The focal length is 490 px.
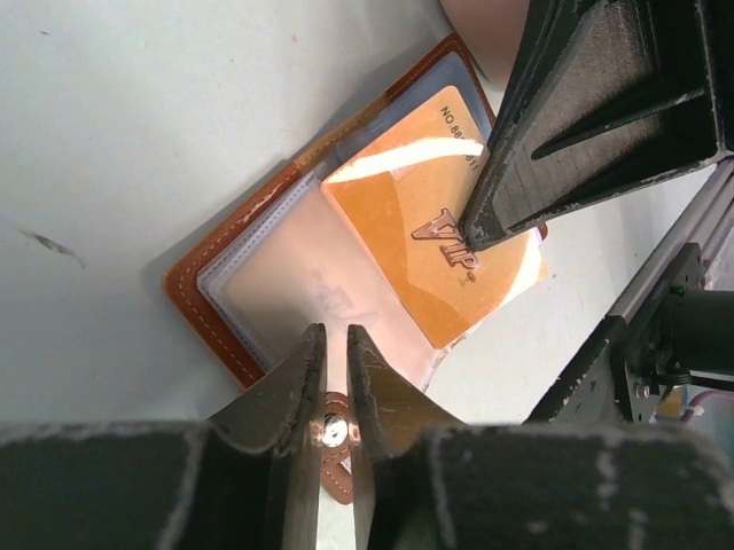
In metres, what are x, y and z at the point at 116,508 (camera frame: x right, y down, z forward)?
(-0.016, 0.015, 0.030)

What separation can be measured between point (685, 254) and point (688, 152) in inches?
12.58

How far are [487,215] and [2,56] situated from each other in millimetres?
140

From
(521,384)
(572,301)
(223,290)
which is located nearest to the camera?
(223,290)

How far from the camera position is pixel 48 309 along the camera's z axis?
10.8 centimetres

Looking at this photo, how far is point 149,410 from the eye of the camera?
0.408ft

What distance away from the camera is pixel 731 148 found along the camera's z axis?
15.5 centimetres

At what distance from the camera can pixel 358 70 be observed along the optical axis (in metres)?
0.175

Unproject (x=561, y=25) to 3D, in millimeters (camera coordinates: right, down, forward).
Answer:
(55, -72, 144)

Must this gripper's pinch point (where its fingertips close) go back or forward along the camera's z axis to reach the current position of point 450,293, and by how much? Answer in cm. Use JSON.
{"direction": "forward", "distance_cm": 3.6}

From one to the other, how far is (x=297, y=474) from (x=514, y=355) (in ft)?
0.672

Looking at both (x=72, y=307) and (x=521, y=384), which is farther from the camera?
(x=521, y=384)

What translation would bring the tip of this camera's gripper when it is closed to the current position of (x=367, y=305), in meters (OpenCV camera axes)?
(0.010, -0.008, 0.021)

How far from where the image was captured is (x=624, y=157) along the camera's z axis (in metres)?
0.167

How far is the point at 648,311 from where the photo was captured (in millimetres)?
367

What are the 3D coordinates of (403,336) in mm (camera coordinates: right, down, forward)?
(13, 23, 183)

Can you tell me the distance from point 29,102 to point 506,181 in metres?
0.135

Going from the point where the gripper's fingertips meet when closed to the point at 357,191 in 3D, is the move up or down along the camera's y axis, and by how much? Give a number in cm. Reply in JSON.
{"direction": "up", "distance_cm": 4.5}

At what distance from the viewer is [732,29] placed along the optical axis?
0.134 meters

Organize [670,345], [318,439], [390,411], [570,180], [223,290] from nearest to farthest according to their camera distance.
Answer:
[390,411] → [318,439] → [223,290] → [570,180] → [670,345]

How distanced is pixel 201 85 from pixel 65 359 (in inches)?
3.13

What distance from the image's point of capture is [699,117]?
6.04 inches

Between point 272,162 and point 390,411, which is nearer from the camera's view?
point 390,411

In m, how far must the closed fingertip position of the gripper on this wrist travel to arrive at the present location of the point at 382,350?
0.033

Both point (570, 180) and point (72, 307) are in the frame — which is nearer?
point (72, 307)

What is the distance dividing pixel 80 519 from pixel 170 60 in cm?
12.7

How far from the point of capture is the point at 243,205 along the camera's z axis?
14.2 centimetres
